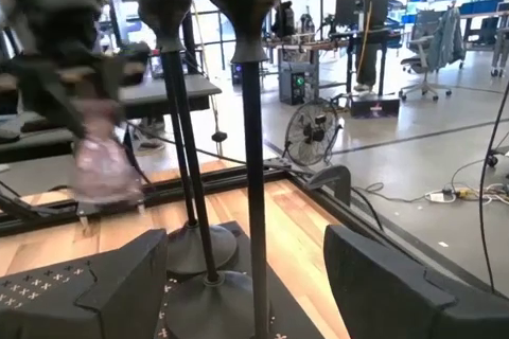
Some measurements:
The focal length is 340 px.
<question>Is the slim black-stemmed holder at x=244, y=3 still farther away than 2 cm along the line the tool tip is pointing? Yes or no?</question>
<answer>no</answer>
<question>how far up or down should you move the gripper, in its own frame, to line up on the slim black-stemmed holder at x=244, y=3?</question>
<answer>6.8 cm up</answer>
